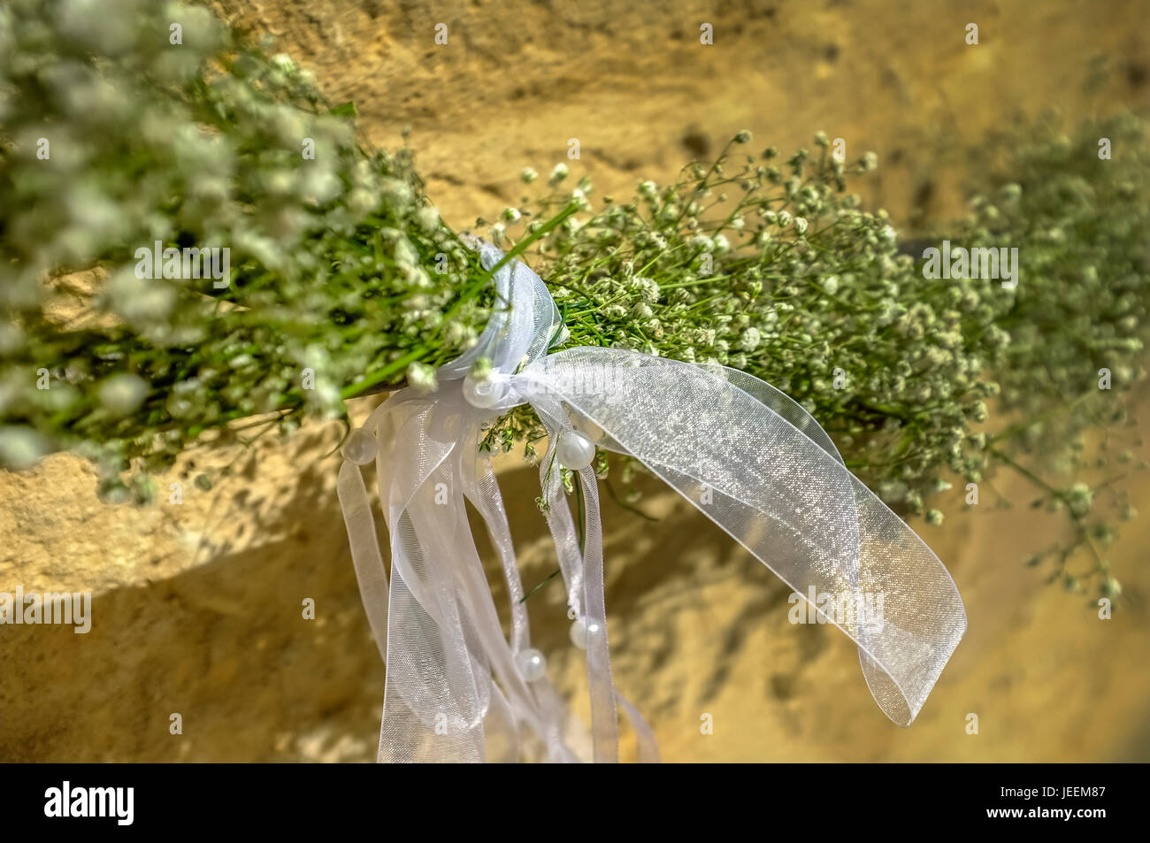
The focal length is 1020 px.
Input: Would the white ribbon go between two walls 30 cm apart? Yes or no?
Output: yes
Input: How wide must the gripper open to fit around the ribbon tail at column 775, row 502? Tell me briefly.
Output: For the ribbon tail at column 775, row 502, the width is 3.1 cm.
